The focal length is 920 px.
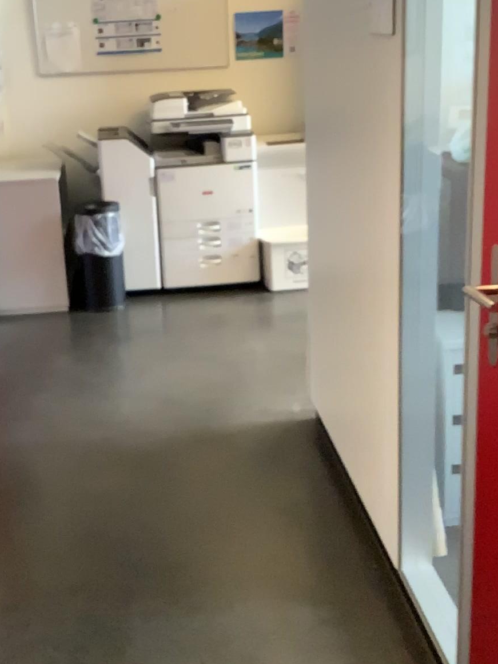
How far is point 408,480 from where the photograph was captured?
245 cm

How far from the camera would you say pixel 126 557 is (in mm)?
2798

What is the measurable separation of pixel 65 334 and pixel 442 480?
292 cm

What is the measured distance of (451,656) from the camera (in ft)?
7.00

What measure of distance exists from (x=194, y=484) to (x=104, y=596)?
663mm

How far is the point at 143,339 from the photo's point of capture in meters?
4.62

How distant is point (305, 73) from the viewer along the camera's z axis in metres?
2.80

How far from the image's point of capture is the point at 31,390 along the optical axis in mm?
4043

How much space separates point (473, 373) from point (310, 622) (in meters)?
0.99

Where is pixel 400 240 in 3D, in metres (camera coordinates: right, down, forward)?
(0.37, -0.22, 2.27)

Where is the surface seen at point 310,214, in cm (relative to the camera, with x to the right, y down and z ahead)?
(20, -39, 306)

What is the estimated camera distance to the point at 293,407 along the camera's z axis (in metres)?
3.82

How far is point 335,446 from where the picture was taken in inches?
130

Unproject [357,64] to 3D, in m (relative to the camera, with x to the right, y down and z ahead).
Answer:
(0.32, -0.78, 2.68)

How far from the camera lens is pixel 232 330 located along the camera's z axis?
15.4 feet

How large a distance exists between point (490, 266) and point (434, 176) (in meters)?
0.63
